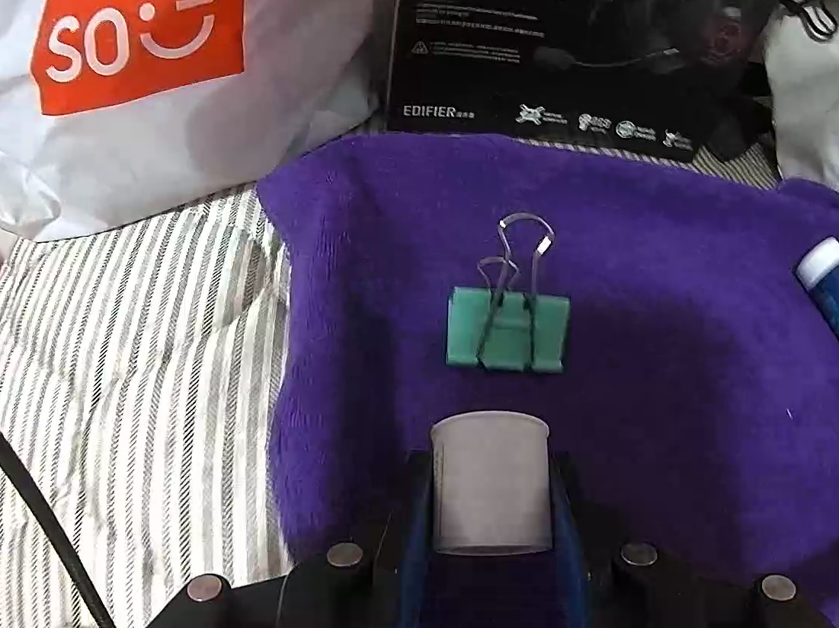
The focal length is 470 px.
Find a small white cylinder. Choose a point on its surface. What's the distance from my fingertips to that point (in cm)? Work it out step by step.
Where the fingertips would meet: pixel (487, 468), depth: about 13.1 cm
Small white cylinder: pixel (490, 458), depth: about 10.6 cm
Forward = object depth - fingertip depth = 10.6 - 13.1 = -2.5 cm
Right of the fingertips: about 0.1 cm
Down from the fingertips: about -0.9 cm
Straight-line distance = sqrt(forward^2 + right^2 + down^2) = sqrt((-2.5)^2 + 0.1^2 + (-0.9)^2) = 2.7 cm
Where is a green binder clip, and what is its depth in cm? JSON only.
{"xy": [498, 328], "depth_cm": 15.9}
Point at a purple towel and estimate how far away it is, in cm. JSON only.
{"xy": [706, 407], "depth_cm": 17.5}
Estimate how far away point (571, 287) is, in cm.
19.3
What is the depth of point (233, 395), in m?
0.147
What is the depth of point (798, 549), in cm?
14.7
